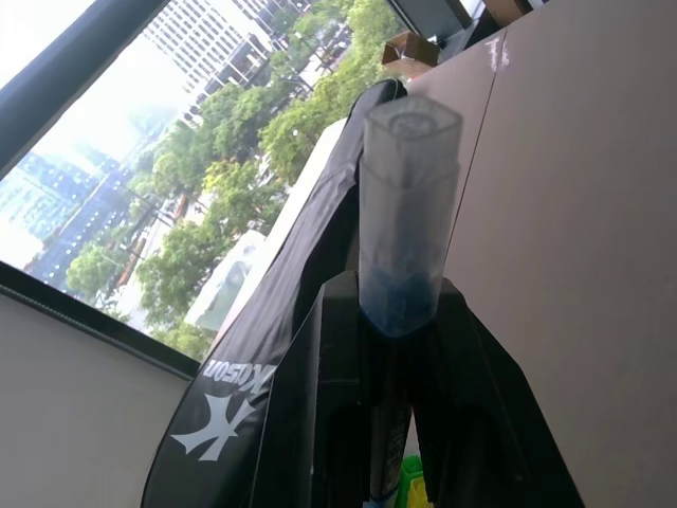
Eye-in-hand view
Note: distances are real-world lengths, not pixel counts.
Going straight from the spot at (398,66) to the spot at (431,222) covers 1.219 m.
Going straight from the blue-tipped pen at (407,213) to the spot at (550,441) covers 0.038 m.
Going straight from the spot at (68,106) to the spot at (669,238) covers 1.130 m.
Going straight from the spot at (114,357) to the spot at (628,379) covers 0.944 m.
